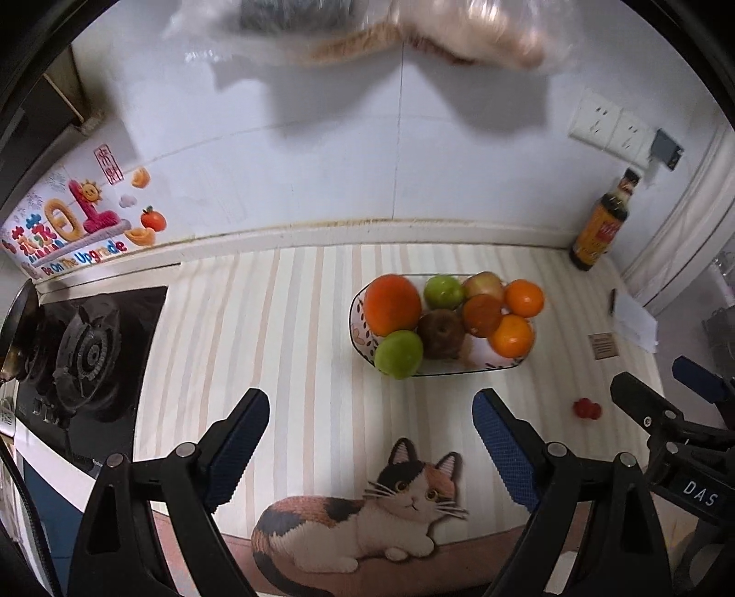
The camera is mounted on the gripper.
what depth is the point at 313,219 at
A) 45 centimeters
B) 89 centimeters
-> A
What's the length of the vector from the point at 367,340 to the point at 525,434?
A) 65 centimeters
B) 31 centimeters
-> B
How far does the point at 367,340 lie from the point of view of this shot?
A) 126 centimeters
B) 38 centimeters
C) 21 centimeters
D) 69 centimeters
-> B
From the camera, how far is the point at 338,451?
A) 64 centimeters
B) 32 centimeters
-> B
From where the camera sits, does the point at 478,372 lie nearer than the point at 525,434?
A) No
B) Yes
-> A
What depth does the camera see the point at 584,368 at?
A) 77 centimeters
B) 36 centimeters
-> B
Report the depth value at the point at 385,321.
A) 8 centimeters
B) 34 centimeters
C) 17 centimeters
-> B
